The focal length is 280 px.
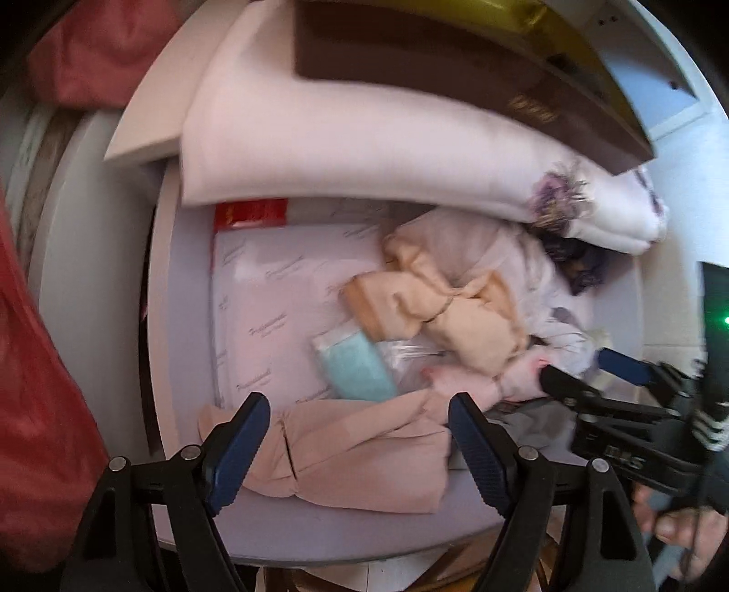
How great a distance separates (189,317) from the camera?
16.8 centimetres

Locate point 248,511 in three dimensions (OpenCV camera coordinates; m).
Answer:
(-0.074, 0.130, 0.140)

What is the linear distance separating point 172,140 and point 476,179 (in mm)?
166

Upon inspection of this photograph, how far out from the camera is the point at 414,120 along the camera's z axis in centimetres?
11.5

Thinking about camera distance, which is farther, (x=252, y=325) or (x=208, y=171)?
(x=252, y=325)

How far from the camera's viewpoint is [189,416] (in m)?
0.15

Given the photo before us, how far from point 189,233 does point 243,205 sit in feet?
0.21

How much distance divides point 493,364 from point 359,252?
0.14 metres

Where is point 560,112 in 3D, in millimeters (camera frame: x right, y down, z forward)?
(127, -128, 108)

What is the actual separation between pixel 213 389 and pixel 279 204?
0.530 feet

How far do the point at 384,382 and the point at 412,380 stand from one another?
38mm

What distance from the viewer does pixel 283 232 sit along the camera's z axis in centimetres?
22.5

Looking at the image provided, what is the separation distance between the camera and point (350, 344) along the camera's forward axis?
202 millimetres

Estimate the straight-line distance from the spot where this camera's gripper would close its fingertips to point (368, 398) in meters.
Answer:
0.08

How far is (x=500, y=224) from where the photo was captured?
0.20 meters

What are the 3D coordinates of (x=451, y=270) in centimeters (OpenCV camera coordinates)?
(7.1, -3.3, 20.7)

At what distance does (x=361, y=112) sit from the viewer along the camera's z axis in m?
0.11

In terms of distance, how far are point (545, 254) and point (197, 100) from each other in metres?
0.29

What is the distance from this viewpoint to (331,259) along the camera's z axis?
0.23 m

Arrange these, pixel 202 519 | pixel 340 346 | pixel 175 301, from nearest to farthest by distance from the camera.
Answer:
pixel 202 519, pixel 175 301, pixel 340 346

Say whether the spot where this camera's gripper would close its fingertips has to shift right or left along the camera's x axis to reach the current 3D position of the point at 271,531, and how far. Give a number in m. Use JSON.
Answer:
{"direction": "left", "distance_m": 0.053}

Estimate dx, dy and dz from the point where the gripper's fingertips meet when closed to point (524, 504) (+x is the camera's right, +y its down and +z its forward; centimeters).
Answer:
(4.0, 1.1, -8.4)

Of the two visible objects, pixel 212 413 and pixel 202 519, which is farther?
pixel 212 413

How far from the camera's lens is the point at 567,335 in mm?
210

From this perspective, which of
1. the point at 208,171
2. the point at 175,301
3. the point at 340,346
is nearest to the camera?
the point at 208,171

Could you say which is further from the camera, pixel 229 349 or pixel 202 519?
pixel 229 349

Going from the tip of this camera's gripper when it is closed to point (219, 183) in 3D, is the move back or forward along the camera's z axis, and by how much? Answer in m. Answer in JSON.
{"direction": "back", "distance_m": 0.025}
